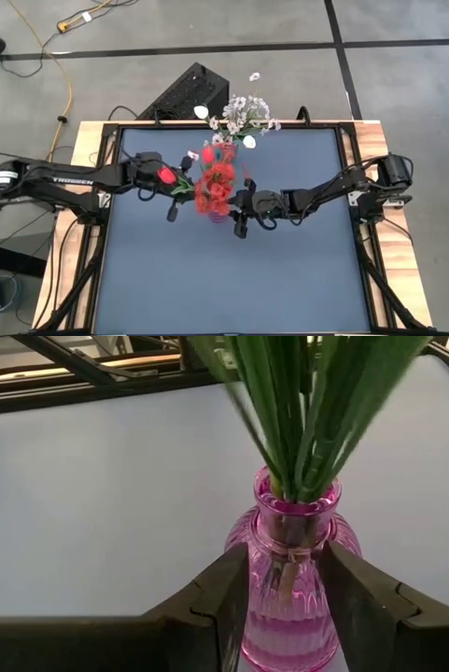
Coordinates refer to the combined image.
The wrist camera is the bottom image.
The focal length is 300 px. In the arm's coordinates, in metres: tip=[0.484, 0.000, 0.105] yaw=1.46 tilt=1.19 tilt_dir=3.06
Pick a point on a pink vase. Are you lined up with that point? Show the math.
Pink vase: pixel (288, 606)
Going straight down, the gripper lands at: (287, 556)
Gap right in the picture ~ 0.001 m
Gap up in the picture ~ -0.005 m
Picture right, in the arm's axes = (cos(yaw), sin(yaw)) = (cos(1.46), sin(1.46)) = (0.111, 0.994)
Picture up, in the arm's axes = (-sin(yaw), cos(yaw)) = (-0.994, 0.111)
Move = gap right * picture right + gap up * picture up = 0.001 * (0.111, 0.994) + (-0.005) * (-0.994, 0.111) = (0.005, 0.000) m
Goal = tip + move = (0.484, 0.000) + (0.005, 0.000) = (0.489, 0.000) m
Distance to move = sqrt(0.005**2 + 0.000**2) = 0.005 m
Lined up (within 0.02 m)? 0.005 < 0.02, so yes
